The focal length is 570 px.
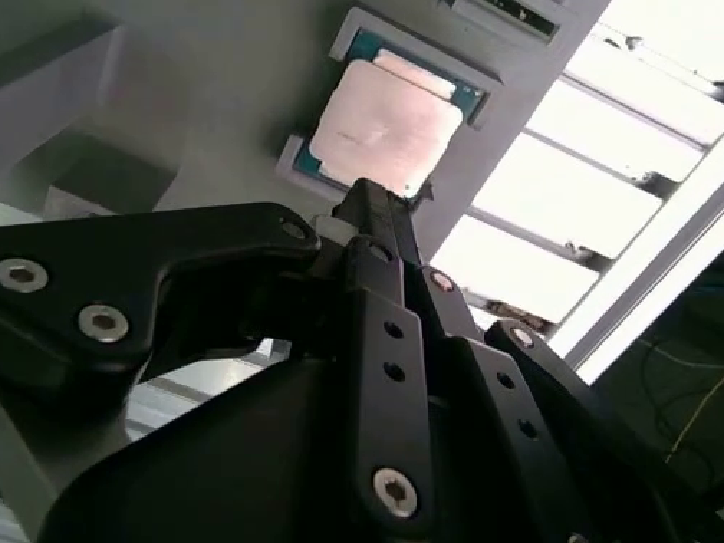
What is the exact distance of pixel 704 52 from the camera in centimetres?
19.9

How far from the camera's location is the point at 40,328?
0.07 metres

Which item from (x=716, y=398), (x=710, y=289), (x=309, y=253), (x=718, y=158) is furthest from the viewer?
(x=716, y=398)

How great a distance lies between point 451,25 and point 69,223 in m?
0.15

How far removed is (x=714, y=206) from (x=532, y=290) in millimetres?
79

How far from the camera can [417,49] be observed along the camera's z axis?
18.2 cm

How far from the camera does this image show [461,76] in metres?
0.19

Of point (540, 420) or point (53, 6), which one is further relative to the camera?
point (53, 6)

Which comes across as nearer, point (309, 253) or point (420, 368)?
point (420, 368)

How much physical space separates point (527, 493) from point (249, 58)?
0.17 m

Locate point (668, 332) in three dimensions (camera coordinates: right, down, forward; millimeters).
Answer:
(685, 136, 1305)

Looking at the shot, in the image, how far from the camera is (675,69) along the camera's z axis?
20.2 centimetres

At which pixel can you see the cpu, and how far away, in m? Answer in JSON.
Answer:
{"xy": [392, 124], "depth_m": 0.192}

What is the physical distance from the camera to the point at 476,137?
20.8 cm

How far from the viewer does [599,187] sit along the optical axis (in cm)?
22.8

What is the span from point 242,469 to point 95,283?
0.104 feet

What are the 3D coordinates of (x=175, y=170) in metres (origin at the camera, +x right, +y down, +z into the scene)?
(-0.073, -0.040, 0.219)

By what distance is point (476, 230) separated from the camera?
23.9 cm
